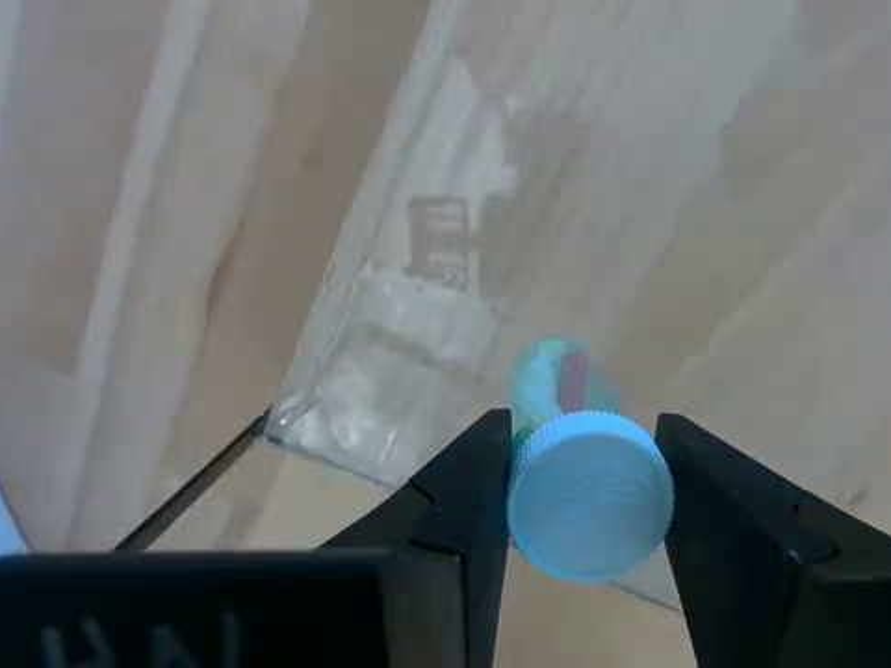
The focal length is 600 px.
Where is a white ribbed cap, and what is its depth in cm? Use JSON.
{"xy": [583, 490], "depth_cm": 9.2}
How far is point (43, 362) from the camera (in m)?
0.252
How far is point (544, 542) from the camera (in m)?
0.093
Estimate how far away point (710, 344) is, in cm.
20.2
